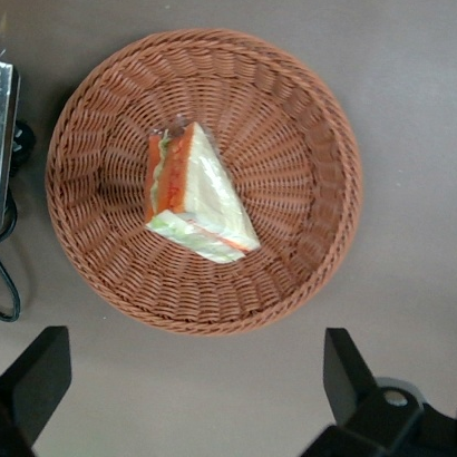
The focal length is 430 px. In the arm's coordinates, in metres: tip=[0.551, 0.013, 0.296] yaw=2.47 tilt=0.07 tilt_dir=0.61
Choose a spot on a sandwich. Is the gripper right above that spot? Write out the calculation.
Sandwich: at (196, 194)
Going straight down, the gripper lands at: (221, 199)
Gap right in the picture ≈ -0.018 m
Gap up in the picture ≈ 0.011 m
Picture right, in the arm's axes = (cos(yaw), sin(yaw)) = (cos(2.47), sin(2.47)) = (-0.783, 0.622)
Picture up, in the arm's axes = (-sin(yaw), cos(yaw)) = (-0.622, -0.783)
Move = gap right × picture right + gap up × picture up = -0.018 × (-0.783, 0.622) + 0.011 × (-0.622, -0.783) = (0.007, -0.020) m
Target = tip + move = (0.551, 0.013) + (0.007, -0.020) = (0.558, -0.007) m
Length of the move = √(0.007² + (-0.020)²) = 0.021 m
Lined up (within 0.02 m)? 0.021 ≥ 0.02, so no
